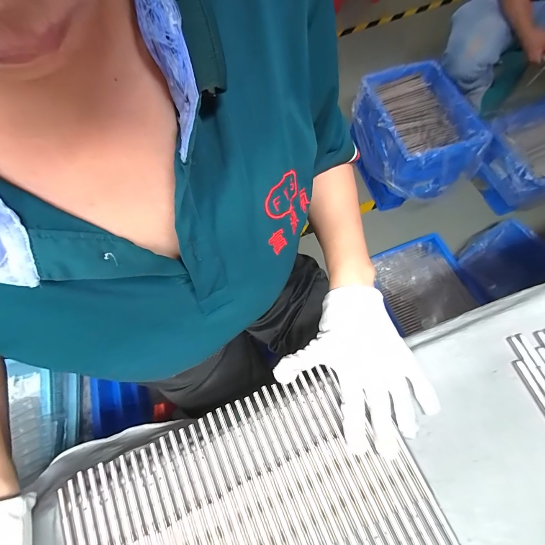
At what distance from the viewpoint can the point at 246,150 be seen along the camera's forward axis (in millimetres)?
198

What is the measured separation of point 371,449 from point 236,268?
218 mm

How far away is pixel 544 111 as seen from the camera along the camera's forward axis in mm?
1105

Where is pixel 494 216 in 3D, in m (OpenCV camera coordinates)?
(0.867, -0.218, 1.149)

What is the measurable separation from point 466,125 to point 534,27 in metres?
0.284

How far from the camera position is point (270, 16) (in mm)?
182

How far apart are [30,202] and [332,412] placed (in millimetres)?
293

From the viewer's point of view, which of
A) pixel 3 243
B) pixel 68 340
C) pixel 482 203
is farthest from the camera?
pixel 482 203

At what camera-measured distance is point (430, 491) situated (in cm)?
27.2

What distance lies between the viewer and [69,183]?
0.156 m

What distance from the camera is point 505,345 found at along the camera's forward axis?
320 mm

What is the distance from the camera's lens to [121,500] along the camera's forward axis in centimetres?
27.4

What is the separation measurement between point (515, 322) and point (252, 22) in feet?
1.247

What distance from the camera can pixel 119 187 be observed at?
0.167 metres

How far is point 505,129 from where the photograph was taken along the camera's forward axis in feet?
3.742

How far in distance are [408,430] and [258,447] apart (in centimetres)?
14.6

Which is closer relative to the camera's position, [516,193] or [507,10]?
[507,10]

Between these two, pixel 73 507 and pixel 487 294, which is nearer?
pixel 73 507

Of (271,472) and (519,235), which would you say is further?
(519,235)

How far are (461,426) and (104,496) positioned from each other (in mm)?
349

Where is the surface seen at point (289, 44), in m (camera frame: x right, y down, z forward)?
(0.012, -0.158, 0.204)

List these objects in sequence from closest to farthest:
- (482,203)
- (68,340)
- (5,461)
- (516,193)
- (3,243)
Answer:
(3,243)
(68,340)
(5,461)
(516,193)
(482,203)

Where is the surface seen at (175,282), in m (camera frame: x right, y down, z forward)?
(-0.072, 0.008, 0.218)
